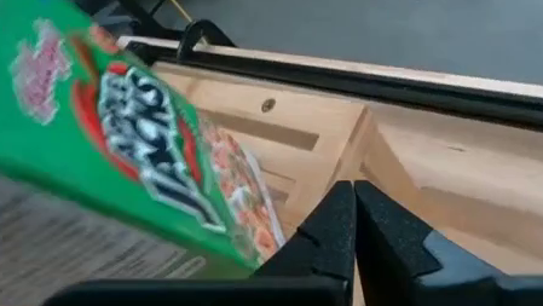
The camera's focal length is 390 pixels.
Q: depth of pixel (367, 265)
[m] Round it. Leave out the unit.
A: 0.09
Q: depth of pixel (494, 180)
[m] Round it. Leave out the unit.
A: 0.29
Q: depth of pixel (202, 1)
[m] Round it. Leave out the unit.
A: 2.73
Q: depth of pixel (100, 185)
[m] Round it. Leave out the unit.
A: 0.10
